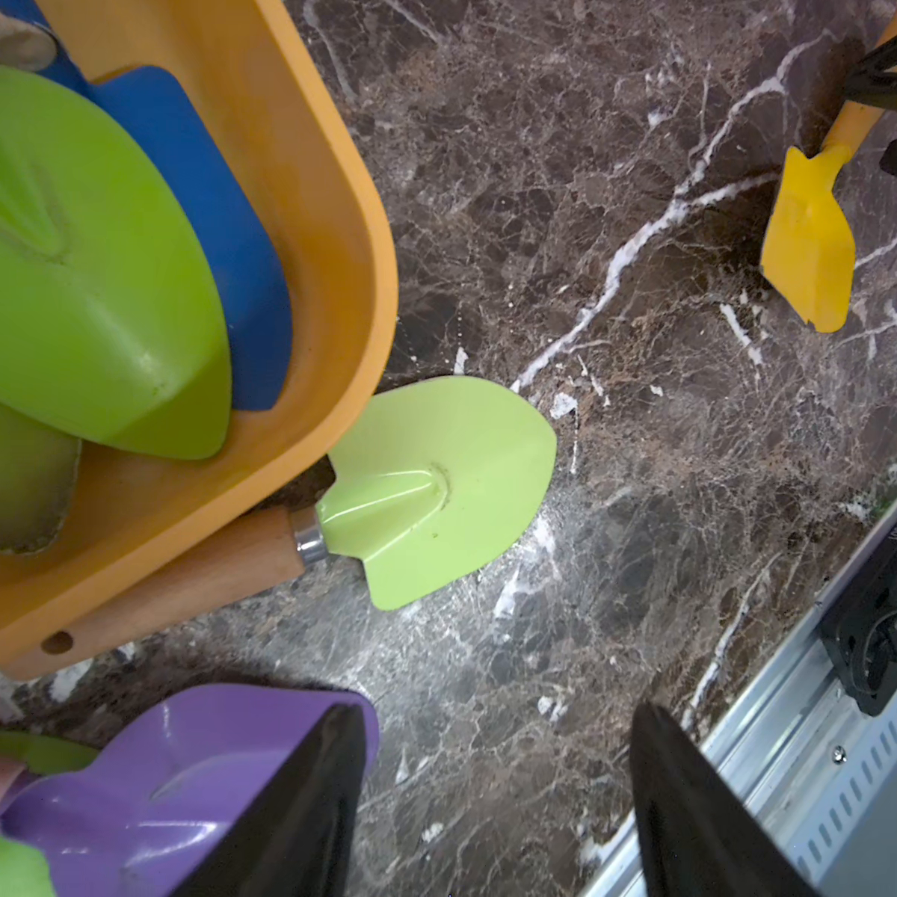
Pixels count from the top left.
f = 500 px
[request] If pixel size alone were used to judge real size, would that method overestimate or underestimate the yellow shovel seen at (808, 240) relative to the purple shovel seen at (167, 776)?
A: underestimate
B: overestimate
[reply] A
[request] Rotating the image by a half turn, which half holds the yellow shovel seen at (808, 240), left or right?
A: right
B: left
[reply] B
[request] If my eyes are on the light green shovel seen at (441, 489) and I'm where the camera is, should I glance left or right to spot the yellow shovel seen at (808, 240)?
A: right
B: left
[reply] A
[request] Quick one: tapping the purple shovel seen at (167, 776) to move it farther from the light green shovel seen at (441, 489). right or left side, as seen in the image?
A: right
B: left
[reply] A
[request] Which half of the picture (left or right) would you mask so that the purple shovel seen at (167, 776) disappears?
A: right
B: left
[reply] B
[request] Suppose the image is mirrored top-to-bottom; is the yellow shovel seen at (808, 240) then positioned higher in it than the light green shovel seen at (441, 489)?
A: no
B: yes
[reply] A
